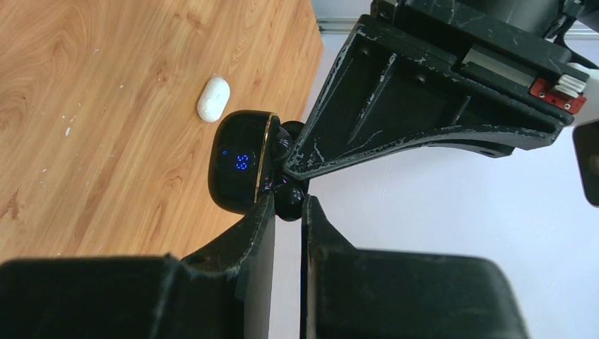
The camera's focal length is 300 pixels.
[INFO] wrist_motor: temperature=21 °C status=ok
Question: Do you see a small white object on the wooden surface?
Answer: Yes, there is a small white rounded object on it.

Question: Next, the distance between the point @ (288, 205) and the case @ (239, 162). [centimeters] Format: JSON
Answer: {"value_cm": 3.3}

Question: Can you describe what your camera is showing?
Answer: My camera shows a brown wood-grain surface with a glossy black object with blue lit markings and a small white rounded object, next to a pale wall, with black gripper parts in the foreground.

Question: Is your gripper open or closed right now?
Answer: It is nearly closed, with only a narrow gap between the fingertips.

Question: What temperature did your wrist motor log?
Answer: The wrist motor logged 21 °C.

